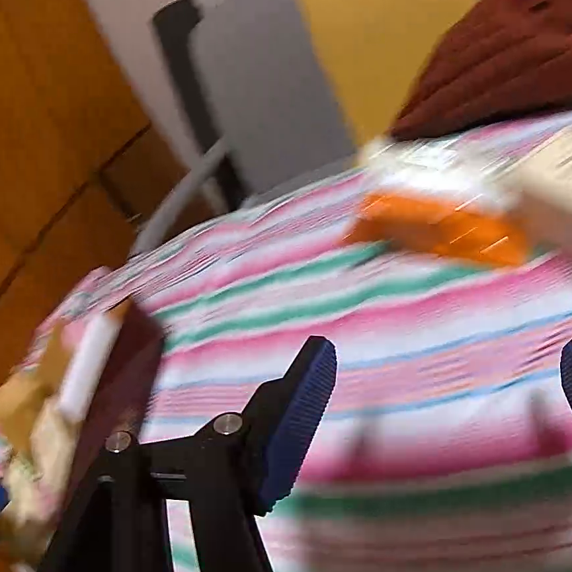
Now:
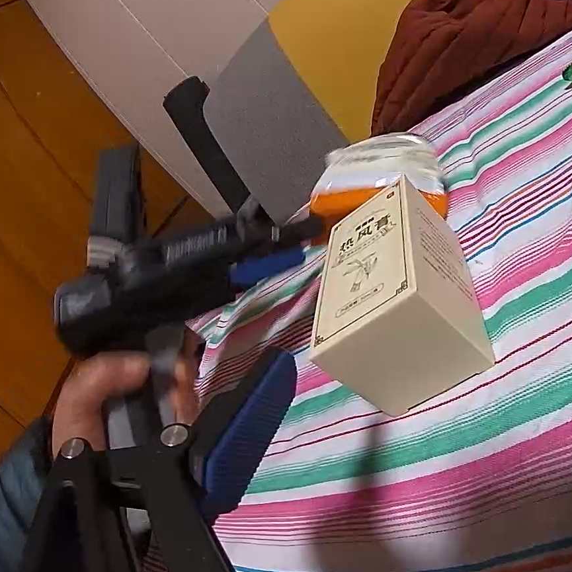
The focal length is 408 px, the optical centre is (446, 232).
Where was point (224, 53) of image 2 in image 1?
out of view
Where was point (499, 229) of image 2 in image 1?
out of view
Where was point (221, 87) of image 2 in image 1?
[219, 17]
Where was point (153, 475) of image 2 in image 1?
on the gripper
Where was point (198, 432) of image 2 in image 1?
on the gripper
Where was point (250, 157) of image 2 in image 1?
[231, 99]
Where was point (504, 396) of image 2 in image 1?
out of view
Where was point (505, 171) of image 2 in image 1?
out of view
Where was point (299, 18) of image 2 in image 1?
out of view
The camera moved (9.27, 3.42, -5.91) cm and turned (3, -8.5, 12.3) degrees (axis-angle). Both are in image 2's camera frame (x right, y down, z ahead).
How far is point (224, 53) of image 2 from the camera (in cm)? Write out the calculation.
Match in image 1: out of view, so can't triangulate
Depth by eye ~ 114.0 cm
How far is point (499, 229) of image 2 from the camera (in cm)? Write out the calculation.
Match in image 1: out of view, so can't triangulate
Depth by eye ~ 21.4 cm
